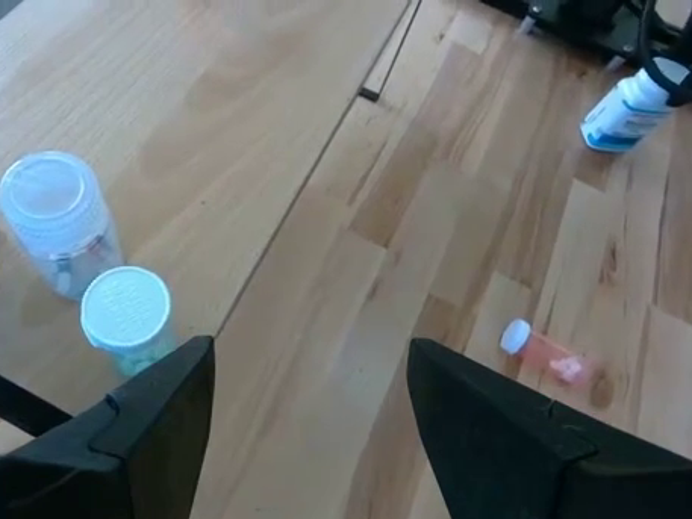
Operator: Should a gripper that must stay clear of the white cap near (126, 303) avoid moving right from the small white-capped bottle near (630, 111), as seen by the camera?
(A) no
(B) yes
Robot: (A)
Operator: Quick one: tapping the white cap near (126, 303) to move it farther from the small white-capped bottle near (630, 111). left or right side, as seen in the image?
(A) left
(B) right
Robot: (B)
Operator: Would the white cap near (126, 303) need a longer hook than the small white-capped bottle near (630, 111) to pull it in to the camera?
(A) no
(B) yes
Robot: (A)
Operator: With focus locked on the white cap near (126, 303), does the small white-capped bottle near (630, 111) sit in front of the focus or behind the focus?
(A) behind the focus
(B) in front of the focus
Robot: (A)
